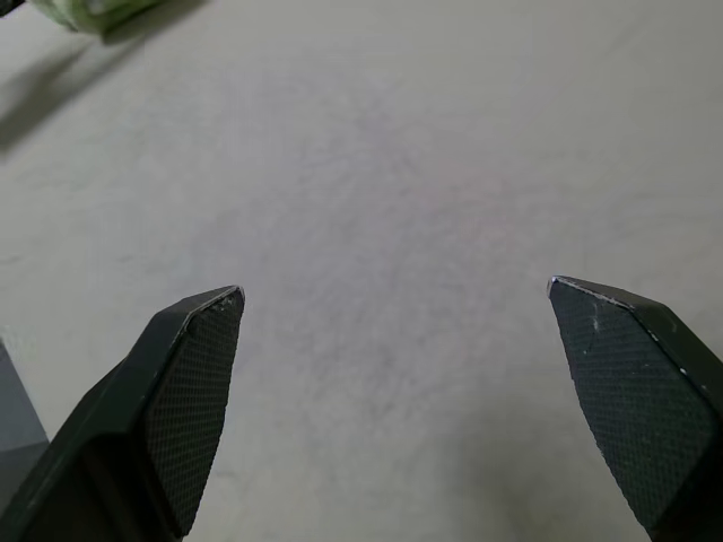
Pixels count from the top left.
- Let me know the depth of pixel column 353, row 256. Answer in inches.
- 7.2in or so.
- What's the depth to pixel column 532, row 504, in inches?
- The depth is 4.4in.
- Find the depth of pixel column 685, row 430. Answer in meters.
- The camera is 0.060m from pixel column 685, row 430.
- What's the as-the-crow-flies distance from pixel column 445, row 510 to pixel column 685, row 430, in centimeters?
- Close to 7.7cm.
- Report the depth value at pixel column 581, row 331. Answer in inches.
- It's roughly 3.5in from the lens.
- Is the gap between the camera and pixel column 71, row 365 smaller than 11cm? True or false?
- false
